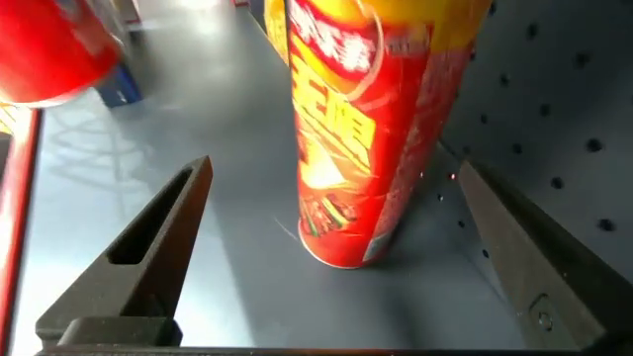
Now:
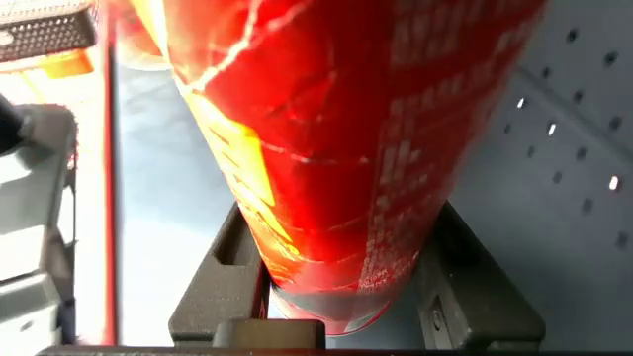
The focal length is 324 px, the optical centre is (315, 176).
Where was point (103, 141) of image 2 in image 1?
[23, 177]
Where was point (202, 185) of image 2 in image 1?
[114, 219]
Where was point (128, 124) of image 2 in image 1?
[50, 158]
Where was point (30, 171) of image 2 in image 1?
out of view
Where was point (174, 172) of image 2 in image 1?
[89, 206]
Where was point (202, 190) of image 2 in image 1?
[113, 224]
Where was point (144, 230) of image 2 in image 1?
[52, 266]
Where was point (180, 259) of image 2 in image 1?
hidden
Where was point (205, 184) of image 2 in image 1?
[117, 218]
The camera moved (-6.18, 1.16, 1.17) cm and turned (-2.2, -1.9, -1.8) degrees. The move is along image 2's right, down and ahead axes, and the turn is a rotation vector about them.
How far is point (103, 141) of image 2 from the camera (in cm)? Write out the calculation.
In image 1: (23, 177)
Lens distortion: small
Corrected for the turn = (23, 177) rotated by (2.2, 1.9, 1.8) degrees = (42, 156)
Shift in x = 42 − 103 = -61 px
Pixels from centre = 42 − 315 = -273 px
Depth = (focal length × move right − pixels from centre × move ahead) / shift = (324 × (-6.18) − (-273) × 1.17) / (-61) = (-2002.32 − (-319.41)) / (-61) = -1682.91 / (-61) = 27.6 cm
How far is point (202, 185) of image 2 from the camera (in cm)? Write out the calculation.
In image 1: (114, 219)
Lens distortion: small
Corrected for the turn = (114, 219) rotated by (2.2, 1.9, 1.8) degrees = (128, 200)
Shift in x = 128 − 202 = -74 px
Pixels from centre = 128 − 315 = -187 px
Depth = (focal length × move right − pixels from centre × move ahead) / shift = (324 × (-6.18) − (-187) × 1.17) / (-74) = (-2002.32 − (-218.79)) / (-74) = -1783.53 / (-74) = 24.1 cm
